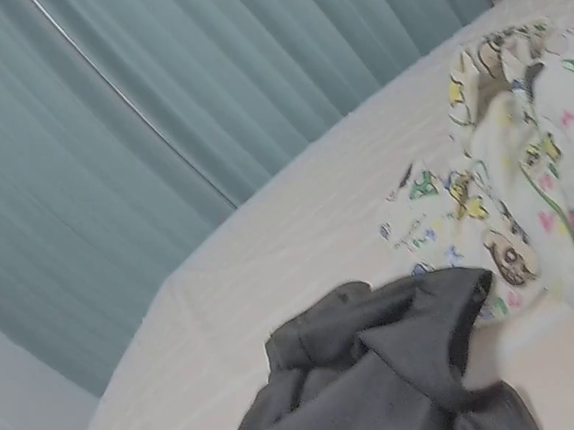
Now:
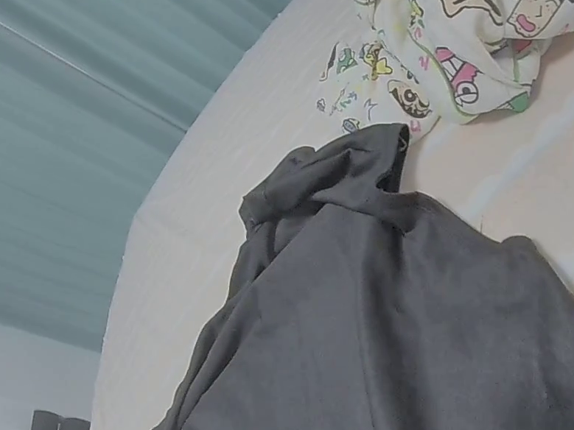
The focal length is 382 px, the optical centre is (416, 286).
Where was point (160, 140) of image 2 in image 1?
[207, 209]
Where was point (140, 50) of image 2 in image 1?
[209, 118]
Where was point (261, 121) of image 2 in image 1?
[312, 225]
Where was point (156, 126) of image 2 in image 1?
[209, 195]
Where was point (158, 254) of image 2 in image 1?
[174, 336]
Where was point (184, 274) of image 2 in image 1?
[193, 376]
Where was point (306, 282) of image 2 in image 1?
out of view
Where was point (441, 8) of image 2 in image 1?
out of view
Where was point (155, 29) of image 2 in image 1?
[228, 102]
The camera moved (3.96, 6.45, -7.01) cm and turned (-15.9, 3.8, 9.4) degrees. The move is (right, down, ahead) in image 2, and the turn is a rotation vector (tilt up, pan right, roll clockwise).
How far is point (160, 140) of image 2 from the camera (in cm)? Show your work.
Same point in image 1: (207, 209)
Lens distortion: too large to triangulate
Depth ≈ 139.7 cm
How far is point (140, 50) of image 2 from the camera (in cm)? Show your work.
Same point in image 1: (209, 118)
Lens distortion: too large to triangulate
Depth ≈ 111.4 cm
